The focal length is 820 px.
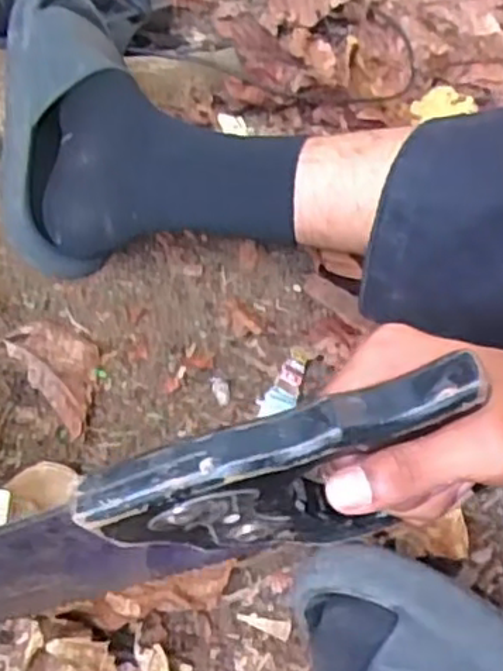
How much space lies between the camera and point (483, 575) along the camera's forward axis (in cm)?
54.0

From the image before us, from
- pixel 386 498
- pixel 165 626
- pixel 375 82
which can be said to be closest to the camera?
pixel 386 498

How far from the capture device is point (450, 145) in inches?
21.78

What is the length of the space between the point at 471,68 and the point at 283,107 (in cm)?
24.8

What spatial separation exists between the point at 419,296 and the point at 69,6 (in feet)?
1.397

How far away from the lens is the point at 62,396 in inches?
23.90

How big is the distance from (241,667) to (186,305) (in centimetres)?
29.9

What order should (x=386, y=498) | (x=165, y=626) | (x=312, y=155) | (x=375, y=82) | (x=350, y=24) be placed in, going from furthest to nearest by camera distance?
(x=350, y=24), (x=375, y=82), (x=312, y=155), (x=165, y=626), (x=386, y=498)

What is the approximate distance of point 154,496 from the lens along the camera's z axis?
32.6cm

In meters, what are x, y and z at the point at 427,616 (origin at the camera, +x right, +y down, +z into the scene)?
(0.092, 0.146, 0.432)

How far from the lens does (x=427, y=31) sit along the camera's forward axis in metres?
0.999

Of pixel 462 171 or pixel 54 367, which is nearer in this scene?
pixel 462 171

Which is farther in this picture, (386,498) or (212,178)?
(212,178)

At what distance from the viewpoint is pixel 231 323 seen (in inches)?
27.17

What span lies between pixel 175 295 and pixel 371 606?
34.4 centimetres

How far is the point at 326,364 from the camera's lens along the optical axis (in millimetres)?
661

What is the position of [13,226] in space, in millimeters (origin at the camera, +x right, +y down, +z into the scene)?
(-190, -87, 660)

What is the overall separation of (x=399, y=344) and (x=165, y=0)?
810 millimetres

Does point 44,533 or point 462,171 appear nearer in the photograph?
point 44,533

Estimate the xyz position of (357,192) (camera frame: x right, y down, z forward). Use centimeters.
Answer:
(7.5, -10.2, 58.2)

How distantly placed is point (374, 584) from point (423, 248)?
0.232 m

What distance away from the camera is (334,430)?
0.326 meters

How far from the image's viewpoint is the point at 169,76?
86.8 centimetres
